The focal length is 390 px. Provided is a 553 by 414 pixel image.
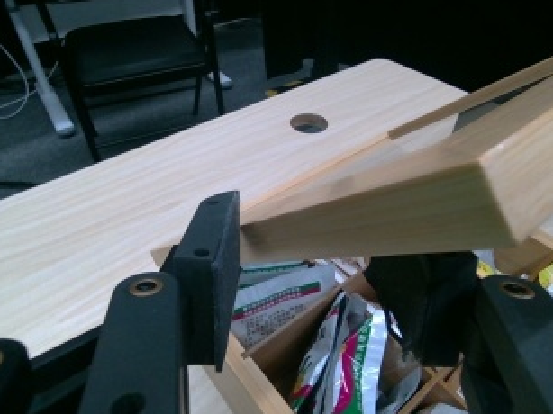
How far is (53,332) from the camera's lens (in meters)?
0.292

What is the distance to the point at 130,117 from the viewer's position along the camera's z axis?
66.06 inches

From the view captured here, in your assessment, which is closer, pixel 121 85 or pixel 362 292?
pixel 362 292

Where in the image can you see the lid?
[453, 197]

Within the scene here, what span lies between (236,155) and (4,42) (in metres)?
1.898

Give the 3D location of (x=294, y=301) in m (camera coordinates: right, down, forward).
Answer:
(0.011, 0.056, 0.230)

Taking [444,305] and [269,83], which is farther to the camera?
[269,83]

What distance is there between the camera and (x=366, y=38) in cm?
147.3

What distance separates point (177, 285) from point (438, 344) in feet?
0.167

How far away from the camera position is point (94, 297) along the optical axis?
1.030 feet

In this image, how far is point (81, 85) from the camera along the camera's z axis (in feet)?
3.527

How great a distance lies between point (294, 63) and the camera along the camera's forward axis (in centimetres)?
181.4

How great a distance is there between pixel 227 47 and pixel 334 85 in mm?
1845

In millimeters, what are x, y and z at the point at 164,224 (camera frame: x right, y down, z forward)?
(-108, 16, 376)

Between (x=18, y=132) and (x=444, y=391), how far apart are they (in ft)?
6.090

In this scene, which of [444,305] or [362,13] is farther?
[362,13]

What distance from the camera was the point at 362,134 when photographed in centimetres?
49.5

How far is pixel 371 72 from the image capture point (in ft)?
2.050
